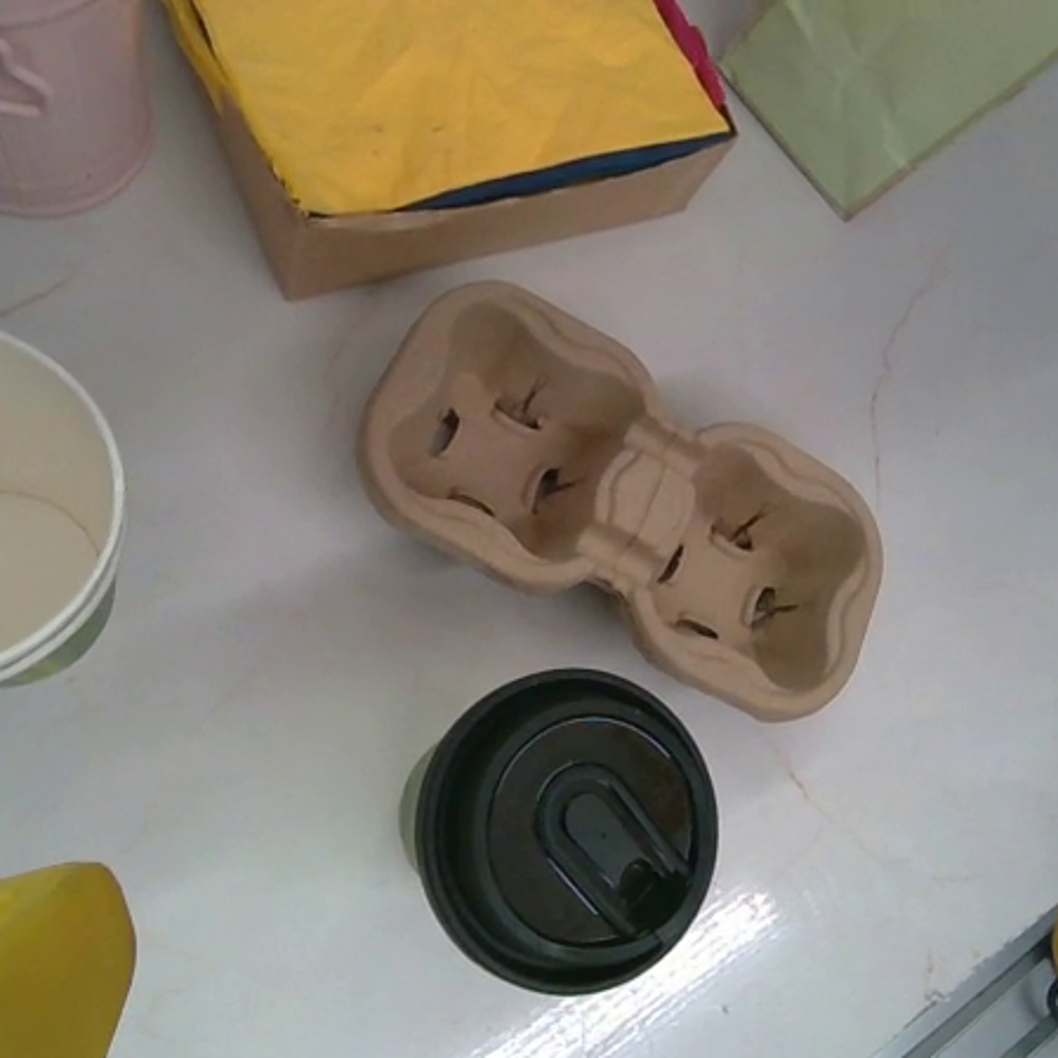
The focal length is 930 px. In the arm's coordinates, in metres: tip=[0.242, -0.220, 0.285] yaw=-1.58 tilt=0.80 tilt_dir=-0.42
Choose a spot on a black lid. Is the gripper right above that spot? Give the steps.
Black lid: at (566, 802)
Where the gripper would land: (309, 846)
Offset right in the picture ≈ 0.054 m
Offset up in the picture ≈ 0.013 m
Picture right, in the arm's axes = (cos(yaw), sin(yaw)) = (cos(-1.58), sin(-1.58)) = (-0.009, -1.000)
Picture up, in the arm's axes = (-sin(yaw), cos(yaw)) = (1.000, -0.009)
Move = offset right * picture right + offset up * picture up = 0.054 * (-0.009, -1.000) + 0.013 * (1.000, -0.009) = (0.013, -0.054) m
Goal = tip + move = (0.242, -0.220) + (0.013, -0.054) = (0.255, -0.274) m
Distance to move = sqrt(0.013^2 + (-0.054)^2) = 0.056 m
Lined up (within 0.02 m)? 0.056 >= 0.02, so no
